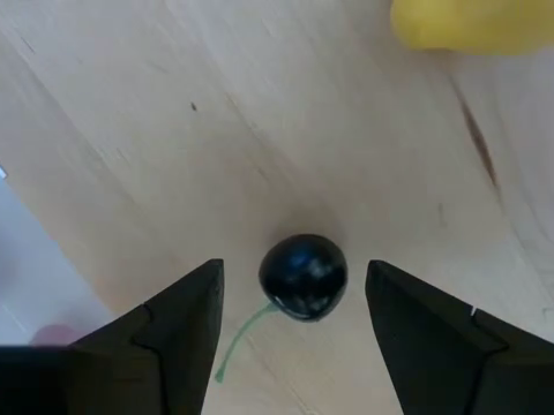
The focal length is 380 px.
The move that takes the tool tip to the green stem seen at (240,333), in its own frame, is two centimetres to the left, three centimetres down and one centimetre forward.
